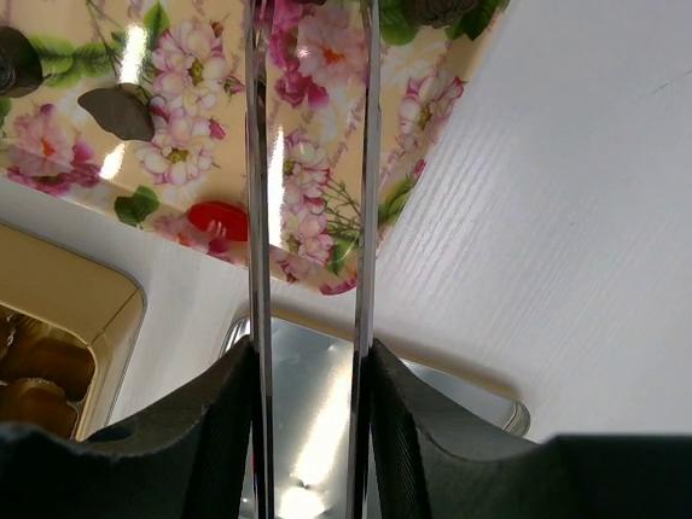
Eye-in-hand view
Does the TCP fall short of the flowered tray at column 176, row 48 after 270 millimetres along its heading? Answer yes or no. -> no
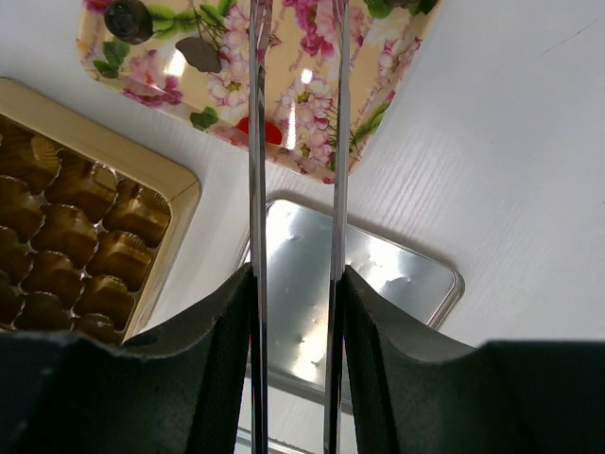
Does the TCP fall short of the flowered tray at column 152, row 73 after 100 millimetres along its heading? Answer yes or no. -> yes
